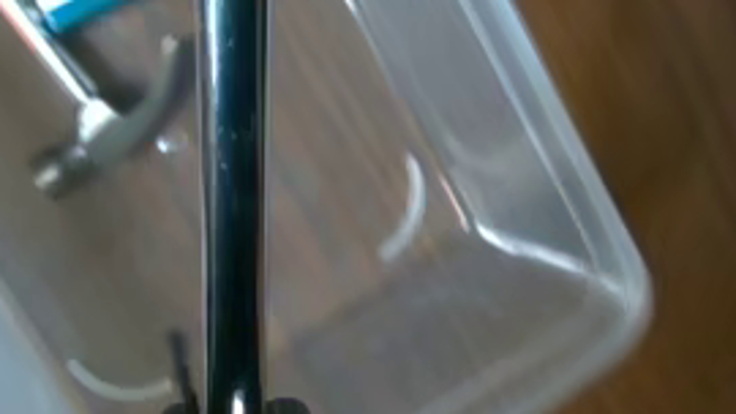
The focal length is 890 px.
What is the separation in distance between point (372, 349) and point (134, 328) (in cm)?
8.9

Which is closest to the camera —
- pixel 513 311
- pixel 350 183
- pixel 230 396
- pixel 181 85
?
pixel 230 396

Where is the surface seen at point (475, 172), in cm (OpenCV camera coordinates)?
(3.8, -1.3, 34.0)

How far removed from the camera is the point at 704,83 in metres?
0.358

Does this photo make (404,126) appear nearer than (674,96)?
Yes

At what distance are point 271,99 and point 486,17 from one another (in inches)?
3.33

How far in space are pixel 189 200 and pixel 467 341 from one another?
120 millimetres

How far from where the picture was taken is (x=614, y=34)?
1.133ft

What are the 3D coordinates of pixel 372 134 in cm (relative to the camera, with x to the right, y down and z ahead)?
(0.0, -2.7, 32.7)

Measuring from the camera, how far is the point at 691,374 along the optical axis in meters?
0.378

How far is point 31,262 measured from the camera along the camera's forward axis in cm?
30.3

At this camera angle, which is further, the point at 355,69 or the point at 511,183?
the point at 511,183

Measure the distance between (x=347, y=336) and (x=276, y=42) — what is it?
0.113 metres

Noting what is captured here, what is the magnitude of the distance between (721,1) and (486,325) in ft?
0.496

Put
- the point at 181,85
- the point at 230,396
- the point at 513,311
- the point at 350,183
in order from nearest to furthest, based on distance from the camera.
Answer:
the point at 230,396 → the point at 181,85 → the point at 350,183 → the point at 513,311

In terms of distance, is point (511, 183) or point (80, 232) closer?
point (80, 232)

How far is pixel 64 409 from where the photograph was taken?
31.5cm

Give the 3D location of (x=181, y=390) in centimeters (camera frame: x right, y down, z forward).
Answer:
(-6.9, 6.8, 32.4)

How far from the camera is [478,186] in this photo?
0.341 m

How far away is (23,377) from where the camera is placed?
1.015ft

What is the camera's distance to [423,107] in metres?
0.331

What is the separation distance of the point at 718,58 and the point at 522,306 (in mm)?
120

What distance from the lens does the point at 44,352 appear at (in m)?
0.310
